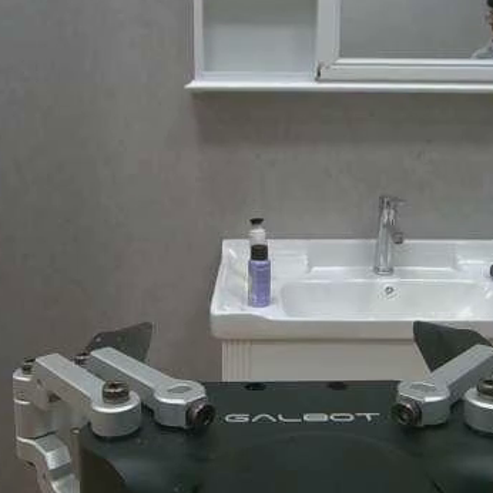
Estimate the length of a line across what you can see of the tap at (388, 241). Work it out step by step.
Actual size ≈ 19.1 cm
Edges: (386, 273), (393, 197)
Apparent size = √((393 - 386)² + (273 - 197)²) = 76 px
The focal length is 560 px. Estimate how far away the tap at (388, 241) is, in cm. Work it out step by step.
Distance from the camera = focal length × actual size / apparent size = 560 × 19.1 / 76 = 140.7 cm
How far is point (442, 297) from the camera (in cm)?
132.2
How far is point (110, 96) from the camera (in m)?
1.377
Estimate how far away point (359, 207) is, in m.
1.425
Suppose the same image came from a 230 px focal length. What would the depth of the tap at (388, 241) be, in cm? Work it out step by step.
Distance from the camera = focal length × actual size / apparent size = 230 × 19.1 / 76 = 57.8 cm
